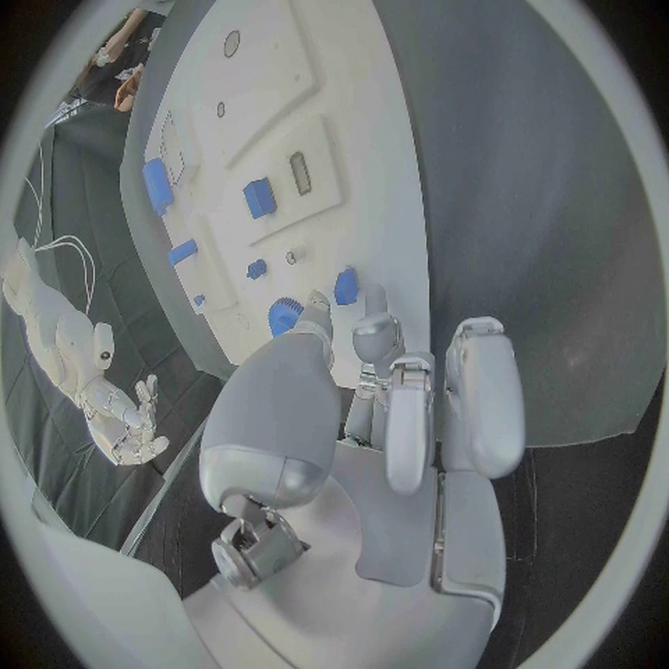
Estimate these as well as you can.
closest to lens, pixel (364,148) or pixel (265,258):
Pixel (364,148)
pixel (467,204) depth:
0.094 metres
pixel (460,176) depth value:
0.087 metres
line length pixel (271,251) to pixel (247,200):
0.054 metres
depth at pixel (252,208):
0.123 metres
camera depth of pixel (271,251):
0.171 metres
